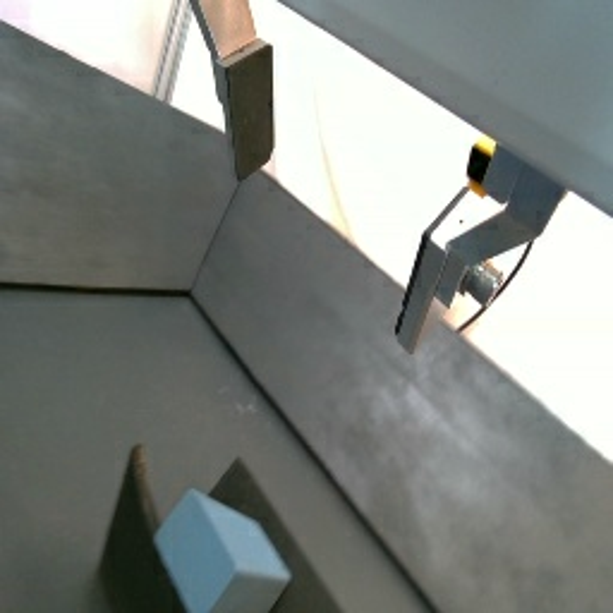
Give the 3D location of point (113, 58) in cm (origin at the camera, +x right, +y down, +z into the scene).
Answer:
(-41.5, -42.0, 83.1)

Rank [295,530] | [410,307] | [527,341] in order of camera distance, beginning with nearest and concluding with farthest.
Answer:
[410,307] → [295,530] → [527,341]

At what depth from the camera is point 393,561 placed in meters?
0.358

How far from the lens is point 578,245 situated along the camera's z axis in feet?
1.443

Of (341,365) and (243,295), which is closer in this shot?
(341,365)

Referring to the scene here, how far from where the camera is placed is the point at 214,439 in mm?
360

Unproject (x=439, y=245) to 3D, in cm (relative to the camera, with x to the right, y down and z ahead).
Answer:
(4.1, -1.4, 10.9)

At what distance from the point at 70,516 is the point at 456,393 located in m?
0.371

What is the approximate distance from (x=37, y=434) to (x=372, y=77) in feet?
2.018

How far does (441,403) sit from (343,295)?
6.26 inches

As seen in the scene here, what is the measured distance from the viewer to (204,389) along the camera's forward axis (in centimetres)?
41.0

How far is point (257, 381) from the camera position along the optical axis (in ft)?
1.501

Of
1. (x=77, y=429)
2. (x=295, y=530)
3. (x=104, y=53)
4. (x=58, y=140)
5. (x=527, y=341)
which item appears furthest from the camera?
(x=104, y=53)

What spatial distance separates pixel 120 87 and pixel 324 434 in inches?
16.31

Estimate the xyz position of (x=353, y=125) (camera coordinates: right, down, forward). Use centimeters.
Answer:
(9.5, -24.4, 66.2)

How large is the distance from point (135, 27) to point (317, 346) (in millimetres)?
745

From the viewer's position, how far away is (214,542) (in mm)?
178

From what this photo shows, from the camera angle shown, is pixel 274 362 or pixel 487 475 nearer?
pixel 487 475

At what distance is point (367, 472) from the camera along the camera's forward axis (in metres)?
0.390

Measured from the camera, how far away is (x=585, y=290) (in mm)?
422

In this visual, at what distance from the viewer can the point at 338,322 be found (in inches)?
18.90

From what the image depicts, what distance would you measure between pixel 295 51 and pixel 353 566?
0.672 m

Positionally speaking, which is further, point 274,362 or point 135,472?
point 274,362
